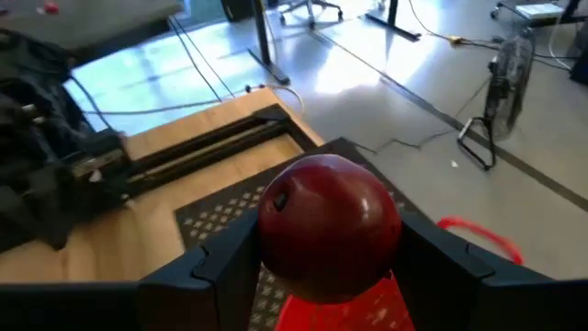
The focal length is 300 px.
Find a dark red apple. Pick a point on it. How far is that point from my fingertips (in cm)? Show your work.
Where the fingertips would meet: pixel (329, 217), depth ≈ 10.9 cm
Dark red apple: pixel (328, 225), depth ≈ 8.4 cm
Ahead = object depth - fingertip depth = 8.4 - 10.9 = -2.5 cm
Right of the fingertips ≈ -0.3 cm
Down from the fingertips ≈ -0.2 cm
Distance = √(ahead² + right² + down²) = √((-2.5)² + (-0.3)² + (-0.2)²) = 2.5 cm
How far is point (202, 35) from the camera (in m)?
3.264
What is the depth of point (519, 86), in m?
1.543
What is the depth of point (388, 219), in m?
0.087
